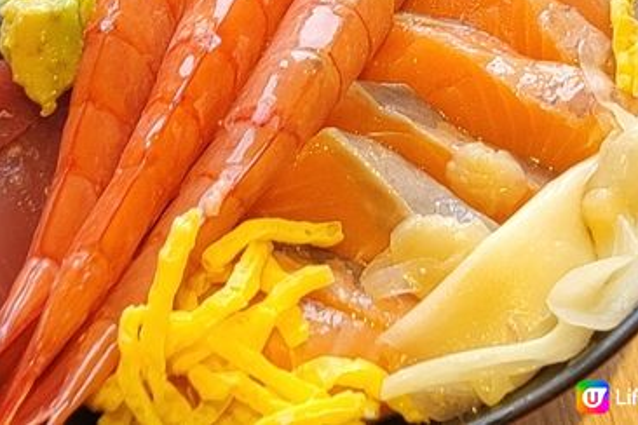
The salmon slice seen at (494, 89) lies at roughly 12 in from the camera.
